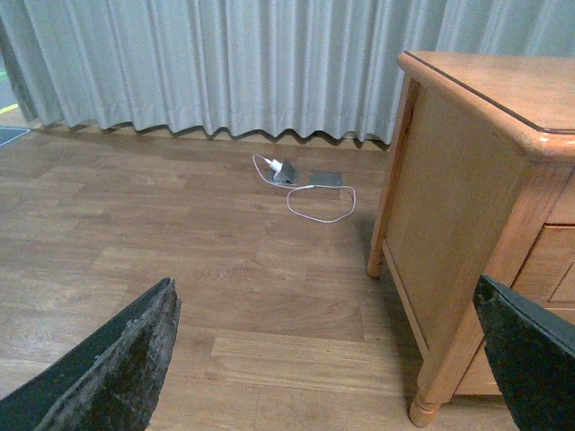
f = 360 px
**Where along the depth axis is the curtain at column 225, row 63, counting from the camera?
[A] 1534 millimeters [B] 2247 millimeters**
A

**Work out how far the spot at pixel column 253, row 96 is from the camera's viewpoint.
[A] 3160 millimeters [B] 1617 millimeters**
B

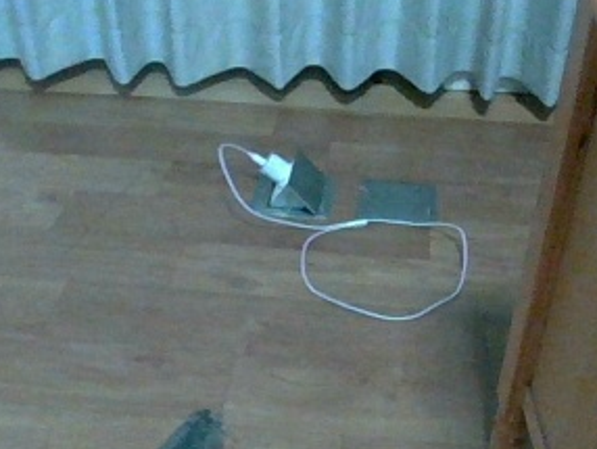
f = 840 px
**Where along the depth axis is the spot at pixel column 57, row 262, counting from the camera?
[A] 1217 millimeters [B] 4881 millimeters [C] 3072 millimeters [D] 1934 millimeters**
A

**Work out how far the spot at pixel column 351, row 107 is from the camera's viewpoint.
[A] 1706 millimeters [B] 2910 millimeters [C] 587 millimeters [D] 1001 millimeters**
A

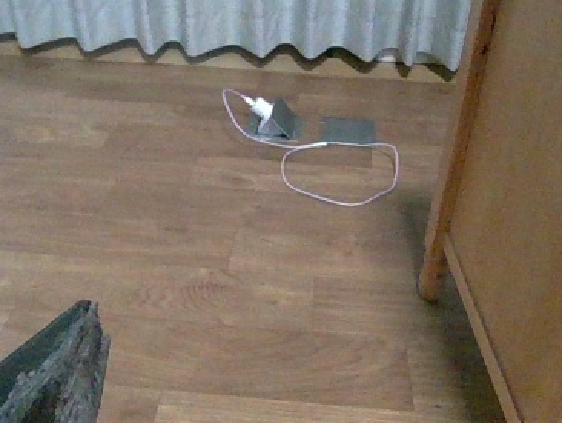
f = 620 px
**Where along the depth axis is the spot at pixel column 151, row 200, counting from the camera?
[A] 1155 millimeters [B] 636 millimeters**
A

**Work out how far the spot at pixel column 125, row 60 is from the camera's viewpoint.
[A] 1748 millimeters [B] 414 millimeters [C] 1082 millimeters [D] 670 millimeters**
A

